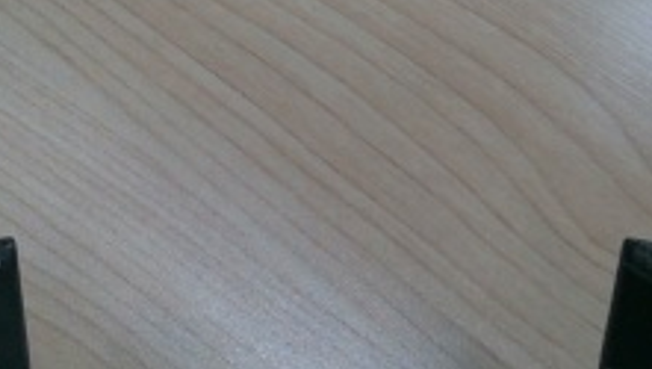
**Question:** Depth-wise, which is further back, the point at (284,326) or the point at (78,1)? Format: JSON
**Answer:** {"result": "point at (78,1)"}

**Question:** I need to know if the point at (134,95) is closer than 220 millimetres to the camera. Format: JSON
**Answer:** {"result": true}

**Question:** Depth of the point at (101,305) from the viewer, in millimeters? Format: JSON
**Answer:** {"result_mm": 113}

